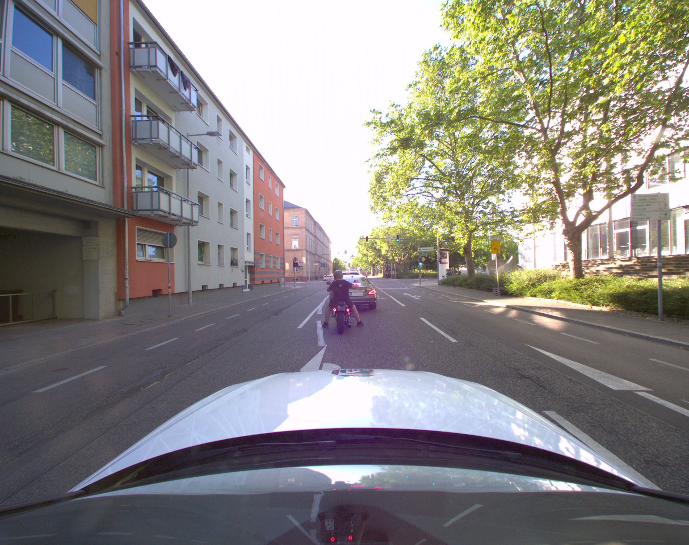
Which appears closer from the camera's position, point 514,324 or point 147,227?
point 514,324

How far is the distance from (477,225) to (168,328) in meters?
21.9

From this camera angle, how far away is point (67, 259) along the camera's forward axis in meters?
9.08

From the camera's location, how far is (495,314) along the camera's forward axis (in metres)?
9.23

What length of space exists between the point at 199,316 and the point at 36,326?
168 inches

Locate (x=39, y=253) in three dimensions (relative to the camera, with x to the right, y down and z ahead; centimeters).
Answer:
(-1090, -59, 907)

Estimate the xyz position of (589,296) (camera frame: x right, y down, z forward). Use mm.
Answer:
(8981, 957, 9631)

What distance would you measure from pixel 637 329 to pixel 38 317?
18.2 meters

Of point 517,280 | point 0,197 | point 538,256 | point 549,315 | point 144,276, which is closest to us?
point 0,197

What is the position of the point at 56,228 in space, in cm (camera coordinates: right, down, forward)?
(-919, -130, 808)

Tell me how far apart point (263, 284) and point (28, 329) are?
688 inches

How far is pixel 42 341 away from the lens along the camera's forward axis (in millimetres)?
6273

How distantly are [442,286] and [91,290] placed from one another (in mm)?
23160

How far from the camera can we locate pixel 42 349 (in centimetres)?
574

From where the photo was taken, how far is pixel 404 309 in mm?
10604

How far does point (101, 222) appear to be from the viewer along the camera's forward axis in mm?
8943

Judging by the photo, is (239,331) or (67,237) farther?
(67,237)

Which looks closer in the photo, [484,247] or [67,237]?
[67,237]

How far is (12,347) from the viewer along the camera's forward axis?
229 inches

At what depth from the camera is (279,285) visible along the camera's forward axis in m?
30.0

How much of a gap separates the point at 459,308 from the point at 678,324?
561 centimetres

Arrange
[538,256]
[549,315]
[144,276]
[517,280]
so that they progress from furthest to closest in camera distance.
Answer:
1. [538,256]
2. [517,280]
3. [144,276]
4. [549,315]

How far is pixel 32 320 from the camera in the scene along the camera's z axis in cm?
836
